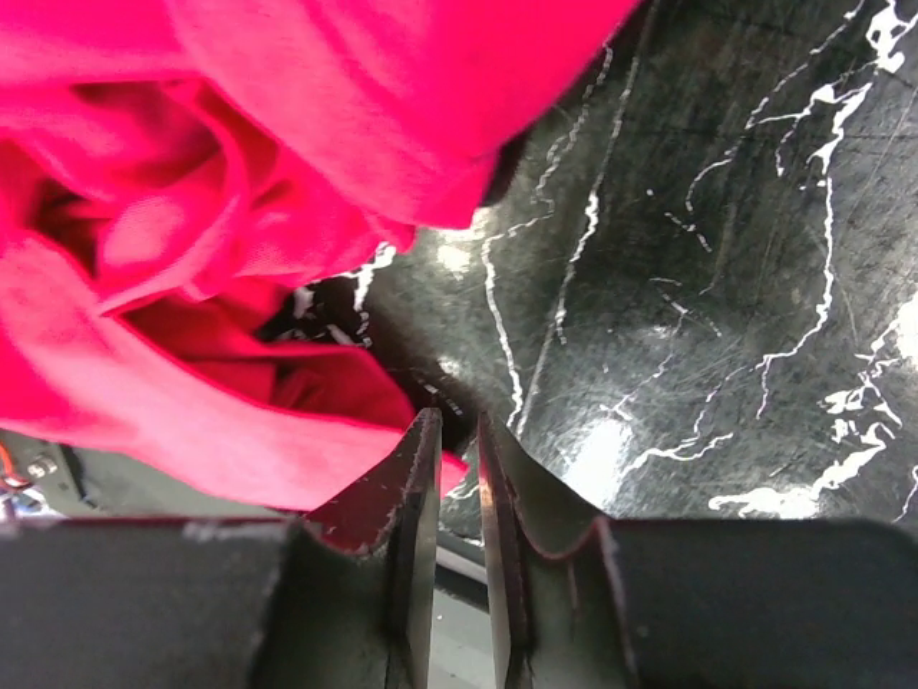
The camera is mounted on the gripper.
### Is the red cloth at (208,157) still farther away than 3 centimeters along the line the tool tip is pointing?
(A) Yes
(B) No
A

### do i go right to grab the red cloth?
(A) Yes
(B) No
B

